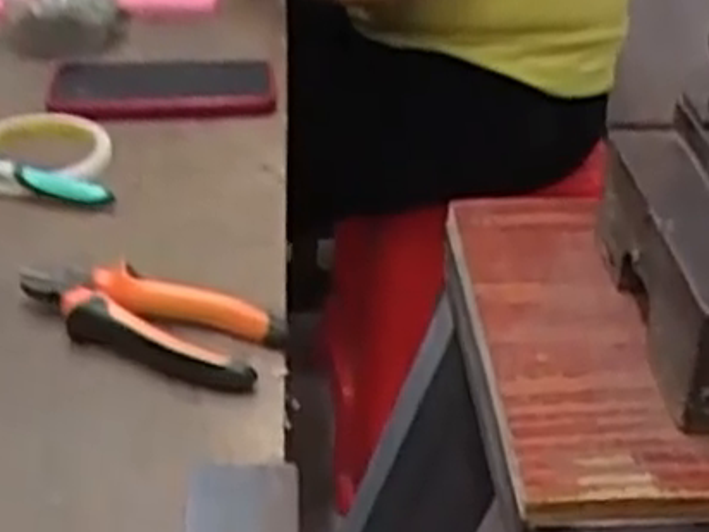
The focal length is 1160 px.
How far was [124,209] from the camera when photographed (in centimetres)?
74.2

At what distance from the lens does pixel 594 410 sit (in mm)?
638

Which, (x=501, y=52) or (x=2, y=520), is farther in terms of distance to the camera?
(x=501, y=52)

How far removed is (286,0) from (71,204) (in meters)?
0.381

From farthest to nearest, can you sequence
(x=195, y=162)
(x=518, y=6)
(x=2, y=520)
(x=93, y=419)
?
(x=518, y=6), (x=195, y=162), (x=93, y=419), (x=2, y=520)

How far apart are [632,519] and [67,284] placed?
323 millimetres

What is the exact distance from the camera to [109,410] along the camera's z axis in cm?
57.6

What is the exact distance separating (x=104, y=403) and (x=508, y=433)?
0.697 feet

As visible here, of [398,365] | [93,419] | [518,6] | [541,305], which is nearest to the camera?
[93,419]

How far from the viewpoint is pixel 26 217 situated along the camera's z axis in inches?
28.90

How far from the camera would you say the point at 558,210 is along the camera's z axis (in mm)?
823

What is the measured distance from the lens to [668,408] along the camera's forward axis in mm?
629

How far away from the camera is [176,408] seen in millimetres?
579

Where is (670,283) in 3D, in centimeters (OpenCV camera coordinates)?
(17.2, 0.9, 63.0)

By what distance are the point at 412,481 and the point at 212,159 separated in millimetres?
302

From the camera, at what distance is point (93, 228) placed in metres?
0.735

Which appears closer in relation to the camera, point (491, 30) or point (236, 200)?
point (236, 200)

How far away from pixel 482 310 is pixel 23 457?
292 mm

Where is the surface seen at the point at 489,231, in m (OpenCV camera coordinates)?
(0.093, -0.024, 0.798)

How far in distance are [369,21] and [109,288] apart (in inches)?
24.49

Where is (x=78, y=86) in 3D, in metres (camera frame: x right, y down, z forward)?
(-0.223, -0.145, 0.940)

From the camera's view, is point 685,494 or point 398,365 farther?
point 398,365

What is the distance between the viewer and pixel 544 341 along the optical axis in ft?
2.263
